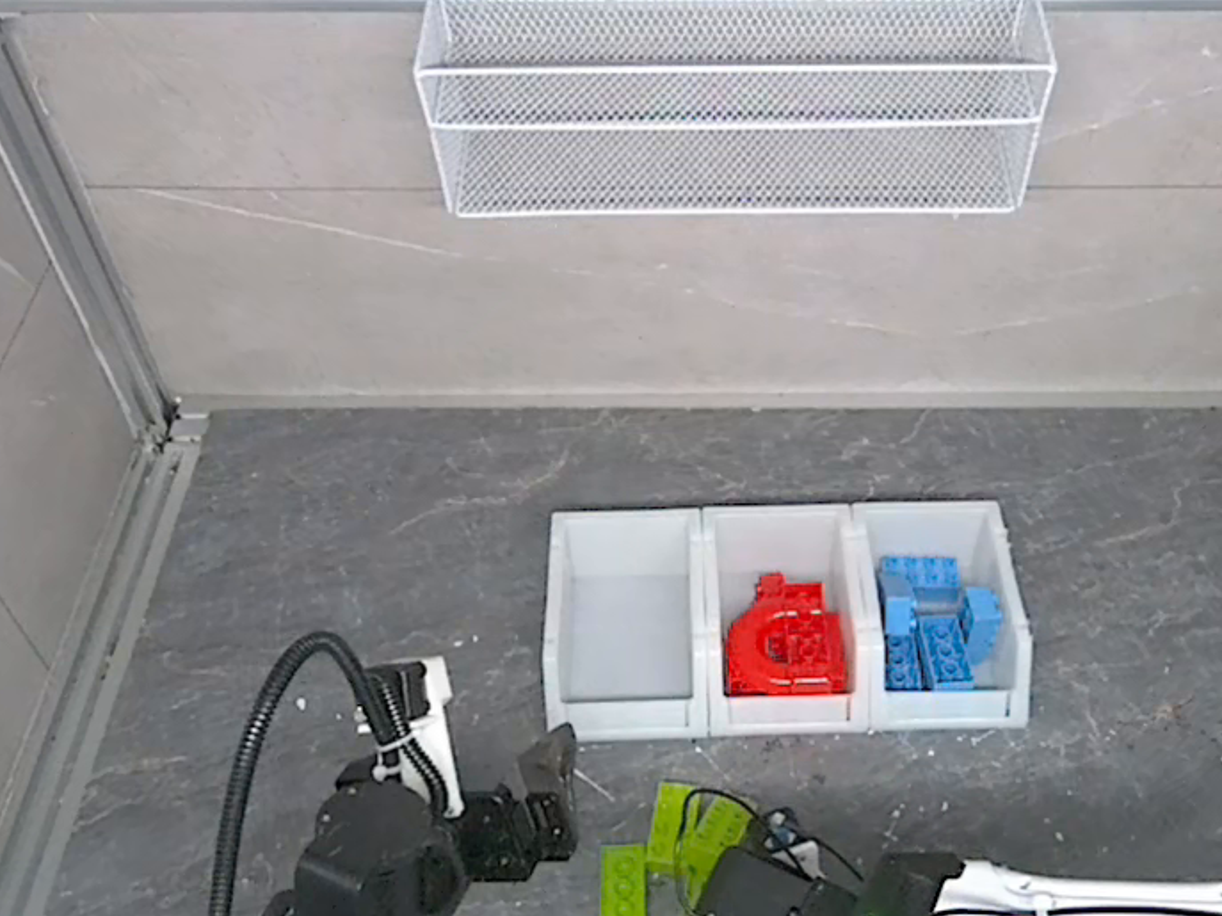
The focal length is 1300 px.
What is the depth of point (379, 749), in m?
0.702
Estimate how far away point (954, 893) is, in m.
0.604
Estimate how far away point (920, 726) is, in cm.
99.0
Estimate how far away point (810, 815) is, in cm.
96.4
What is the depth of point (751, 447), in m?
1.202
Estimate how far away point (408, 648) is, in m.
1.061
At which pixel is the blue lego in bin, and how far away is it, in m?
(906, 660), 1.021 m
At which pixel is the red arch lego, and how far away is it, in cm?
(785, 639), 101.5 cm
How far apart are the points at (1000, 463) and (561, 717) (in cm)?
48.6
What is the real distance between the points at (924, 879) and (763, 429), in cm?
65.4
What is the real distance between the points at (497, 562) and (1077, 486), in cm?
52.3
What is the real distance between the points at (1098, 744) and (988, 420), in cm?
34.6
